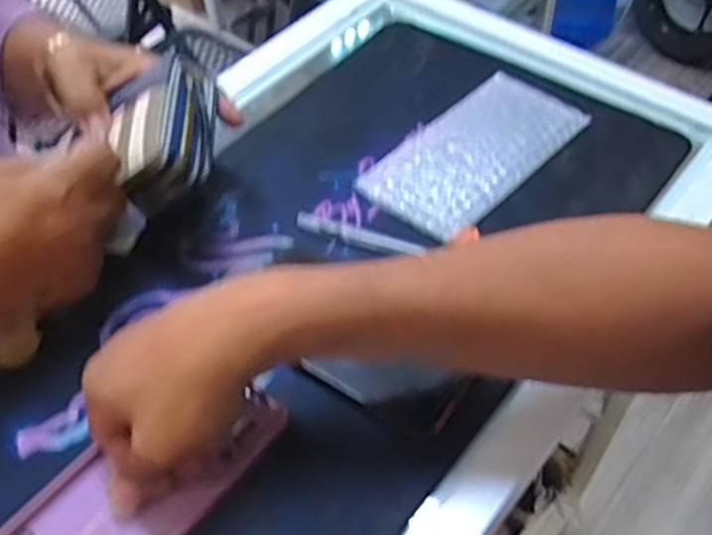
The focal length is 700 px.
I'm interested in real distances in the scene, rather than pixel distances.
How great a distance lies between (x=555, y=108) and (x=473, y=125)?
6.7 cm

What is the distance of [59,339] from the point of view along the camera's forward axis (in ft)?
1.516

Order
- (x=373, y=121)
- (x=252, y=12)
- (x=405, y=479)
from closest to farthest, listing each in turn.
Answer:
(x=405, y=479) → (x=373, y=121) → (x=252, y=12)

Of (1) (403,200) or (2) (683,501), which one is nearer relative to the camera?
(1) (403,200)

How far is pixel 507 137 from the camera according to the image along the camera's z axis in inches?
20.76

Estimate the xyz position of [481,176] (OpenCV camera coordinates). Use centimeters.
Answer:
(9.1, -6.5, 51.0)

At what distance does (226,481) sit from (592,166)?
1.079ft

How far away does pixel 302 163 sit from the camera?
1.789 feet

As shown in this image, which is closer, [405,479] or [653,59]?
[405,479]

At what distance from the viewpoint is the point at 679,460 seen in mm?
1250

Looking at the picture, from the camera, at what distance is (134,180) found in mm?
444

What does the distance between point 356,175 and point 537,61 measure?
18.8cm

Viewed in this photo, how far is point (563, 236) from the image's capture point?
12.62 inches

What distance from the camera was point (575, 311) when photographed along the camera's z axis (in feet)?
1.014

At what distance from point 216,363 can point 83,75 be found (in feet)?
0.857

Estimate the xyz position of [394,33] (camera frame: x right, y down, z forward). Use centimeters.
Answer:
(3.5, -20.4, 63.3)

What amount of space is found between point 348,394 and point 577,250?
0.170 meters

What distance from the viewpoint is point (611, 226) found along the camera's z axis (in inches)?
12.56

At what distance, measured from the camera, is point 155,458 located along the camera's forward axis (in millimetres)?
335

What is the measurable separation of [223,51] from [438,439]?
58.77 inches

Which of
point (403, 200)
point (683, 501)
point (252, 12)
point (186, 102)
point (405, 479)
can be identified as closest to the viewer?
point (405, 479)

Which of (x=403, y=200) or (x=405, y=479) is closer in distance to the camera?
(x=405, y=479)

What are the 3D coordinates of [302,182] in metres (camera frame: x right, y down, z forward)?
(-0.039, -0.062, 0.531)
